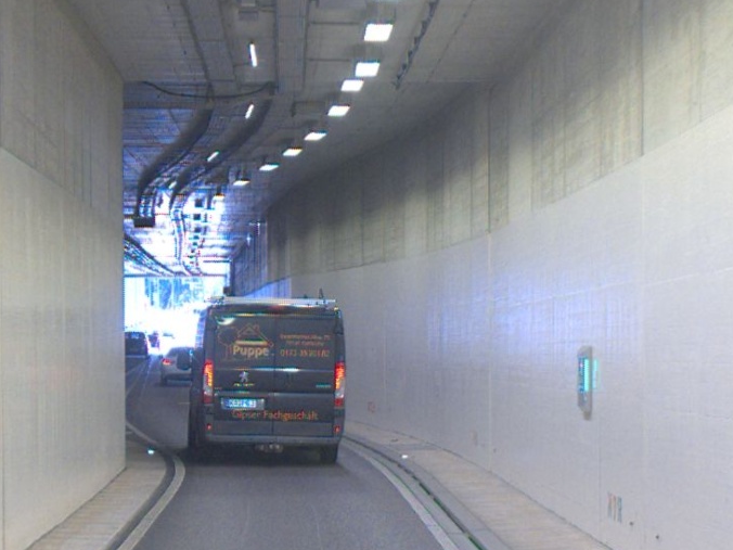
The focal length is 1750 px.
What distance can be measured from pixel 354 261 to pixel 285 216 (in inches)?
356

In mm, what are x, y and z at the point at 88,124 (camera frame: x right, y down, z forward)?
(-3010, -1553, 19038)

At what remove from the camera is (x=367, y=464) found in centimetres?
2470

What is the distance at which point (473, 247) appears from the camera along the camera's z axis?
82.2 ft

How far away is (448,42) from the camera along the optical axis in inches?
794

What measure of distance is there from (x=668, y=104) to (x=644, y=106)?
73 cm

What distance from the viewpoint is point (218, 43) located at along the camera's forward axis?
1901cm

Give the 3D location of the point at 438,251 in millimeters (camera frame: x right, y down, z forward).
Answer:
(1163, -365, 28266)

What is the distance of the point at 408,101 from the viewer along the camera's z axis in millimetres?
27021

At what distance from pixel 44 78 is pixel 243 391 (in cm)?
868

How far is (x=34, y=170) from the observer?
48.2ft

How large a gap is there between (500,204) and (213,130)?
26.6 feet

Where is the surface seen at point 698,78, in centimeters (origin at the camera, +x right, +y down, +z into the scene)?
(220, -124, 1176)

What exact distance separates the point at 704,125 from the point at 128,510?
825 centimetres

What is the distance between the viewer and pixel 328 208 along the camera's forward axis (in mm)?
38622

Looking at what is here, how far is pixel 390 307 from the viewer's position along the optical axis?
32.8 metres

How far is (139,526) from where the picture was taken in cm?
1626
